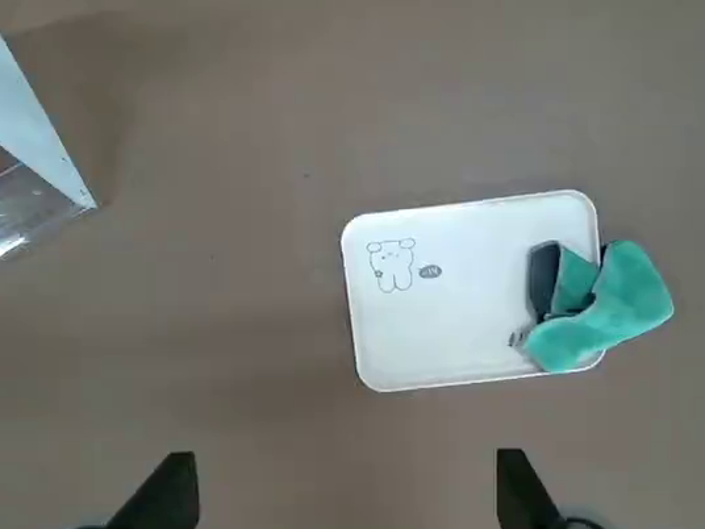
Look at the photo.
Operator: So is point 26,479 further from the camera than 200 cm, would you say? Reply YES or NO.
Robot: NO
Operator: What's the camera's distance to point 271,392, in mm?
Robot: approx. 652 mm
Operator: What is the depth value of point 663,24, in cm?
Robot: approx. 58.2 cm
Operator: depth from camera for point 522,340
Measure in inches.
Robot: approx. 24.3 in
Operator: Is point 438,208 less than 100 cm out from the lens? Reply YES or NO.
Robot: YES
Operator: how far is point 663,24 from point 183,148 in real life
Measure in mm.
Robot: approx. 595 mm
